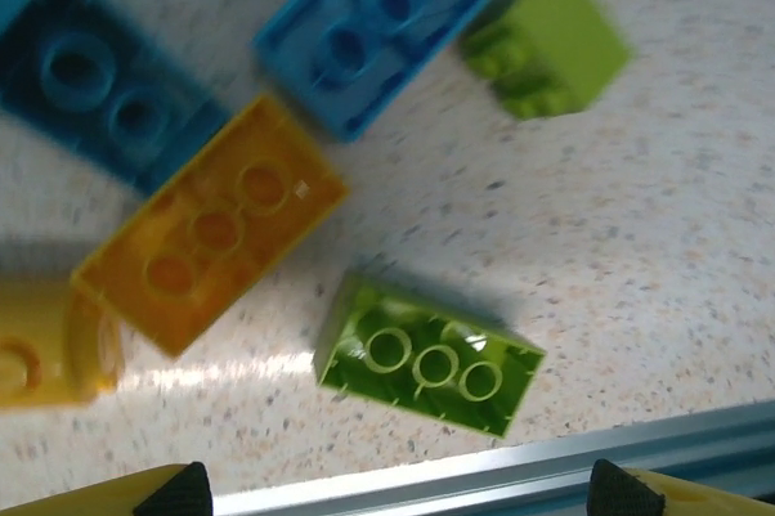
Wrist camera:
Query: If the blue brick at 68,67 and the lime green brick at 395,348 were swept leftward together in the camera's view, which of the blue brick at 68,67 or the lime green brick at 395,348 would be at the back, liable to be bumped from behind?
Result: the lime green brick
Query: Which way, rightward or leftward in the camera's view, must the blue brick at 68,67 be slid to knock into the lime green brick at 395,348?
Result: rightward
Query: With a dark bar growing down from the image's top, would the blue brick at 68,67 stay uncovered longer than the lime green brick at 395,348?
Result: no
